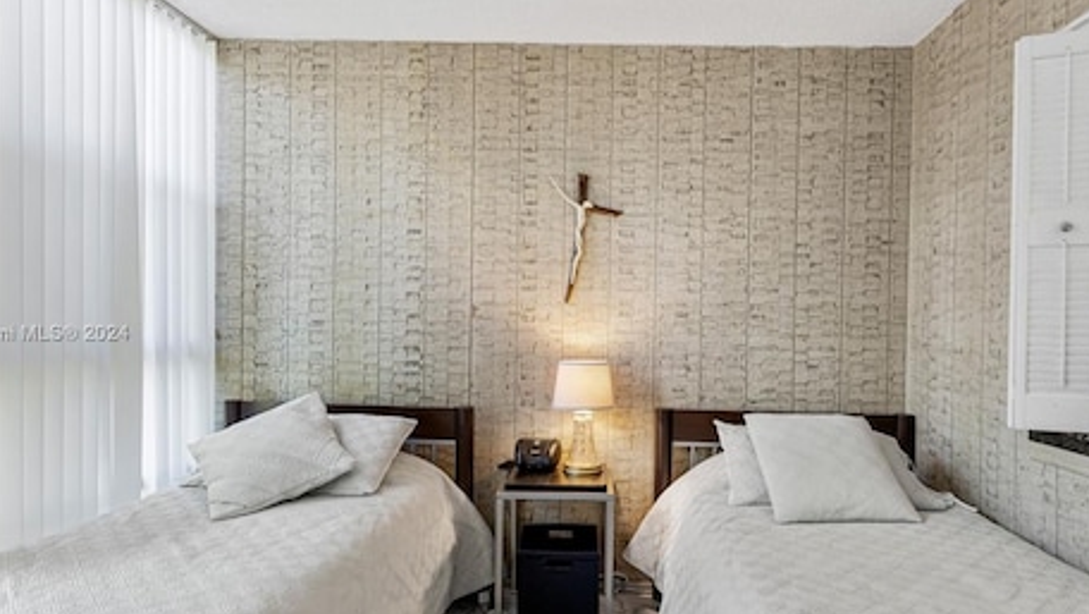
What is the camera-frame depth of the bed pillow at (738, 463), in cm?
298.7
